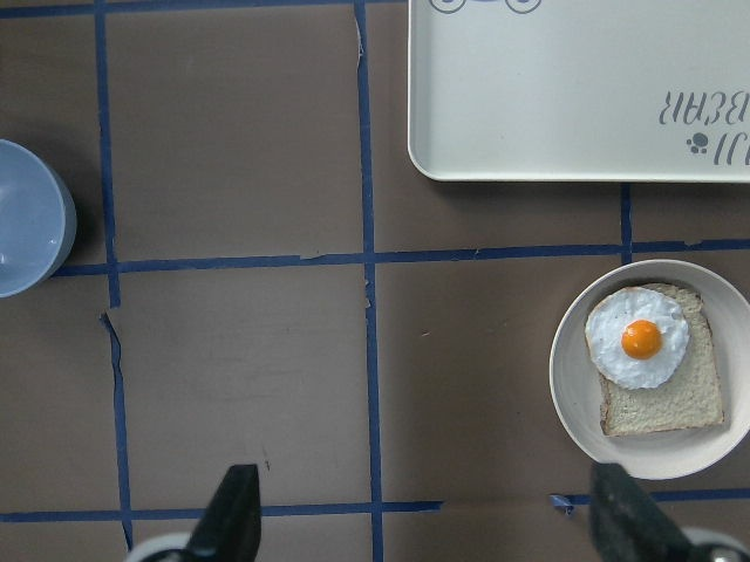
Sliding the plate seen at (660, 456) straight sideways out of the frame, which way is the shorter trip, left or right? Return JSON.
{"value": "right"}

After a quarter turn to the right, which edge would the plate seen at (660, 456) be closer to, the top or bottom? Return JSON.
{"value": "bottom"}

